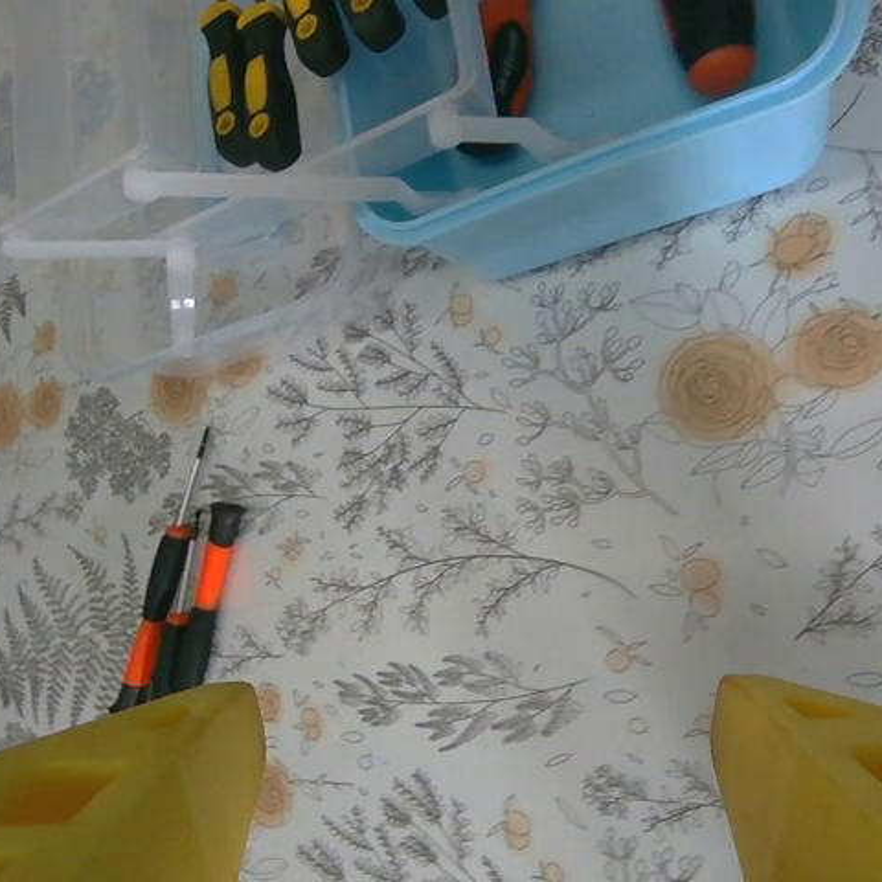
1. Would tapping the box located at (621,157) from the left move it closer to the middle of the image?
no
2. Which half of the photo could be discarded by mistake without losing the part of the box located at (621,157), left or right?
left
